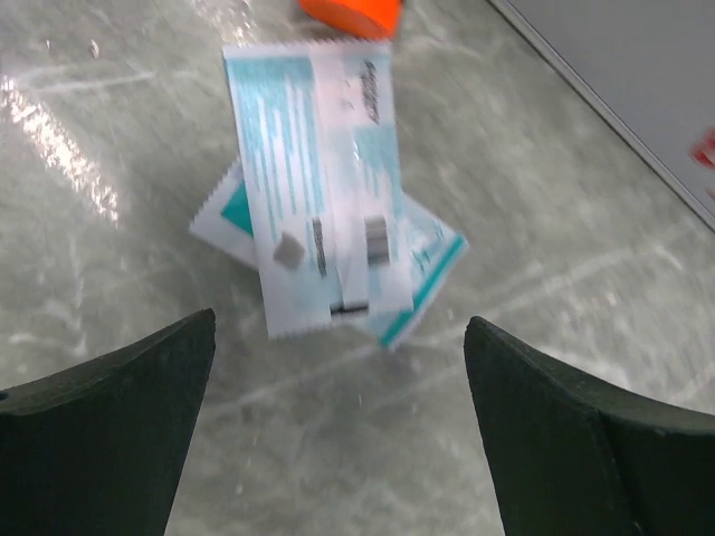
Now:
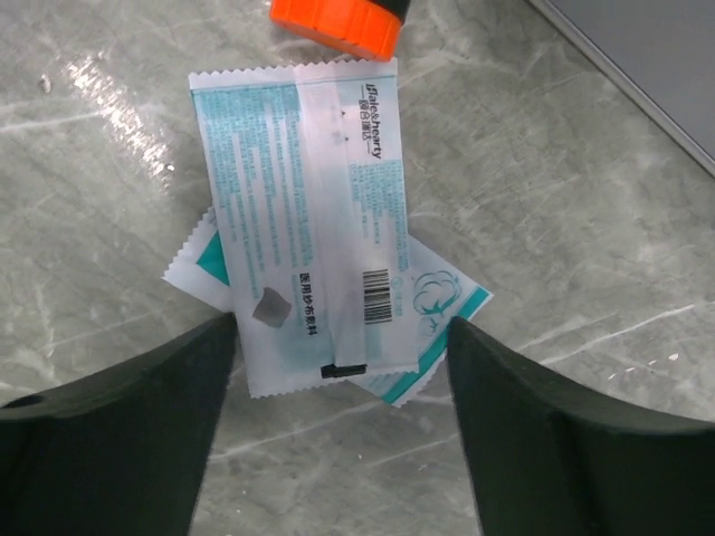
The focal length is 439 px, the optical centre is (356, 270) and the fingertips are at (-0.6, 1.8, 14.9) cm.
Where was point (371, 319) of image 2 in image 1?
[372, 262]
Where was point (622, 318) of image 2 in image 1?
[571, 265]
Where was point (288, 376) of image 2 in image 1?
[302, 316]
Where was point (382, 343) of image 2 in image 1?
[382, 285]
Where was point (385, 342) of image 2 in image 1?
[385, 284]
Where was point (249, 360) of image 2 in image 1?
[268, 300]
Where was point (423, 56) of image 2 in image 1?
[411, 40]
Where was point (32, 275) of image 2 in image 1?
[68, 226]
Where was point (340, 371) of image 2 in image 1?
[346, 311]
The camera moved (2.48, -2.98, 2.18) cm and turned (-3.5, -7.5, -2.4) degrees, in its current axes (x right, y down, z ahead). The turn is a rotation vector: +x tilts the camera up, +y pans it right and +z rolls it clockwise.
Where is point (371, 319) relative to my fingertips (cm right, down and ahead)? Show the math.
Match in image 1: (372, 262)
Lens distortion: small
Corrected for the turn = (372, 262) rotated by (3.5, 7.5, 2.4) degrees = (431, 237)
Disparity in y = 237 - 319 = -82 px
Pixels from centre = 237 - 270 = -33 px
Depth = (focal length * move down - pixels from centre * move ahead) / disparity = (439 * (-2.98) - (-33) * 2.18) / (-82) = (-1308.22 - (-71.94)) / (-82) = -1236.28 / (-82) = 15.1 cm
Right of the camera = (x - centre x) * depth / focal length = (371 - 356) * 15.1 / 439 = 0.5 cm
Down from the camera = (y - centre y) * depth / focal length = (319 - 270) * 15.1 / 439 = 1.7 cm
Offset = (right, down, depth) - fingertips = (0.5, 1.7, 15.1) - (-0.6, 1.8, 14.9) = (1.1, -0.1, 0.2) cm
Would closing now pinch that exact spot? yes
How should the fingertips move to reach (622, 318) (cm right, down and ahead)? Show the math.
Match in image 1: (571, 265)
Lens distortion: small
Corrected for the turn = (571, 265) rotated by (3.5, 7.5, 2.4) degrees = (649, 248)
Disparity in y = 248 - 318 = -70 px
Pixels from centre = 248 - 270 = -22 px
Depth = (focal length * move down - pixels from centre * move ahead) / disparity = (439 * (-2.98) - (-22) * 2.18) / (-70) = (-1308.22 - (-47.96)) / (-70) = -1260.26 / (-70) = 18.0 cm
Right of the camera: about 11.1 cm
Down from the camera: about 2.0 cm
Offset = (right, down, depth) - fingertips = (11.1, 2.0, 18.0) - (-0.6, 1.8, 14.9) = (11.7, 0.2, 3.1) cm
Would closing now pinch that exact spot? no
